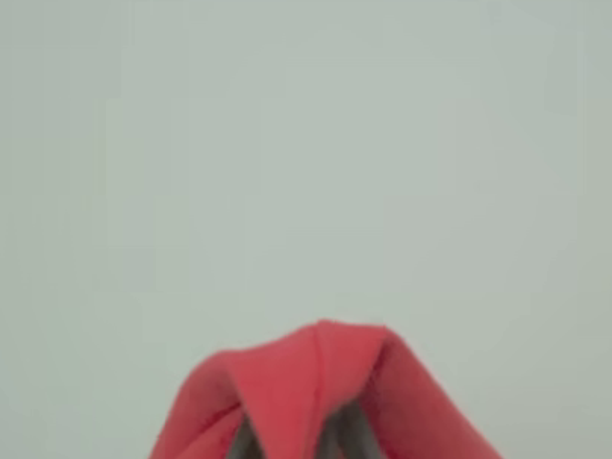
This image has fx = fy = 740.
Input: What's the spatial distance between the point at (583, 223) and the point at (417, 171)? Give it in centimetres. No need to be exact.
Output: about 11 cm
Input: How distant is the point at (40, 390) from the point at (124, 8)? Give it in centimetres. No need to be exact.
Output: about 32 cm
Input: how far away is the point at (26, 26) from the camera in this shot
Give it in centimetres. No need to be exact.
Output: about 61 cm
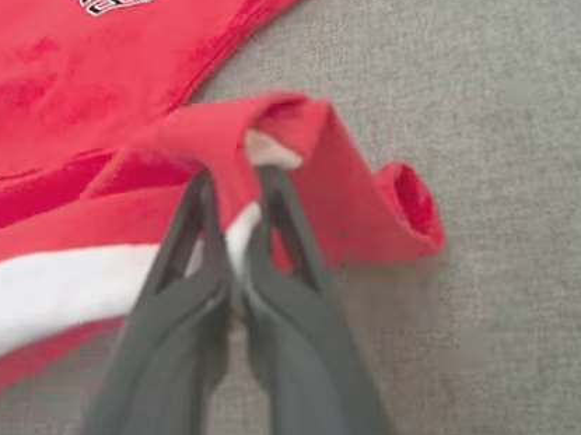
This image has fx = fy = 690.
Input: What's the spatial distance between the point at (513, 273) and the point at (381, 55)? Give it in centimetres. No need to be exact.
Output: about 9 cm
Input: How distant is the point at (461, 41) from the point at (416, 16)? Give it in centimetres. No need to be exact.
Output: about 2 cm
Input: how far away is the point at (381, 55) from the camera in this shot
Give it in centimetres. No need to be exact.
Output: about 24 cm
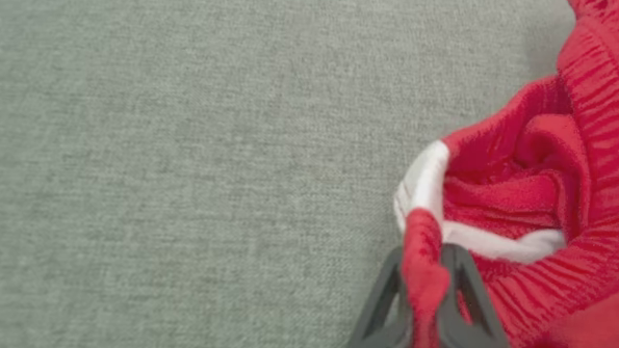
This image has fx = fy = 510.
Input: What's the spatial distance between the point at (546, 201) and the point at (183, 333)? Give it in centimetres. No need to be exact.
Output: about 10 cm
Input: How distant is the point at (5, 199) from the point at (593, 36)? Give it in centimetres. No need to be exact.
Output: about 17 cm
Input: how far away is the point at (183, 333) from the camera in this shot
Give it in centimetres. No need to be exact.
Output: about 12 cm
